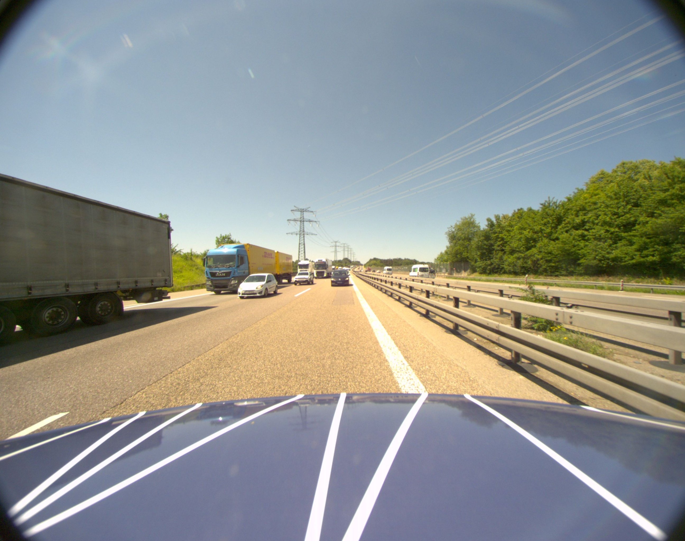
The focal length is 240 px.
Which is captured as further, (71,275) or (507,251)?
(507,251)

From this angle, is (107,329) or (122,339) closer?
(122,339)

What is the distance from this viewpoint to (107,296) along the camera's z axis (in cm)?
807

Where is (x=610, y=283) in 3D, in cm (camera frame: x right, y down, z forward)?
(2541, 101, 2293)

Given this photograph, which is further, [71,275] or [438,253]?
[438,253]

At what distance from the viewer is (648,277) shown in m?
23.7

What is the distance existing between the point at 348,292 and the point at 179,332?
470 inches

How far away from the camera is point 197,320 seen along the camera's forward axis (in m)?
8.68

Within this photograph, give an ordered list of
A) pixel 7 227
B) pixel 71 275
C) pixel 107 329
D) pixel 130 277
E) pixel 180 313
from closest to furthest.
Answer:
1. pixel 7 227
2. pixel 71 275
3. pixel 107 329
4. pixel 130 277
5. pixel 180 313

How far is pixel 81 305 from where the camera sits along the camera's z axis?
7.30m

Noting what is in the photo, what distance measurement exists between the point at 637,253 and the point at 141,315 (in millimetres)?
40639

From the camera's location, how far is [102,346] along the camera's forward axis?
579cm

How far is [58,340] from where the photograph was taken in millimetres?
6510

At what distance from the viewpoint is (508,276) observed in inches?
1581

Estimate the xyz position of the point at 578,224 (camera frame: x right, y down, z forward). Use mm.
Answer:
(30837, -6389, 31652)

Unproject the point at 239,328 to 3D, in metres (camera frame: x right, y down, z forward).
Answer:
(-3.12, 1.65, 7.20)

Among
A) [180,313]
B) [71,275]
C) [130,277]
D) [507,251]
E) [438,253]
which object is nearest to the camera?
[71,275]

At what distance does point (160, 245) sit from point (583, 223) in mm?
44101

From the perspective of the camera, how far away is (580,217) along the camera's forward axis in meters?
30.8

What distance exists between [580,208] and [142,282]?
1793 inches

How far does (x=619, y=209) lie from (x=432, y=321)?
1363 inches

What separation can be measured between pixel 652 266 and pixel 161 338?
38.7 meters

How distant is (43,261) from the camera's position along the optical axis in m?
6.20
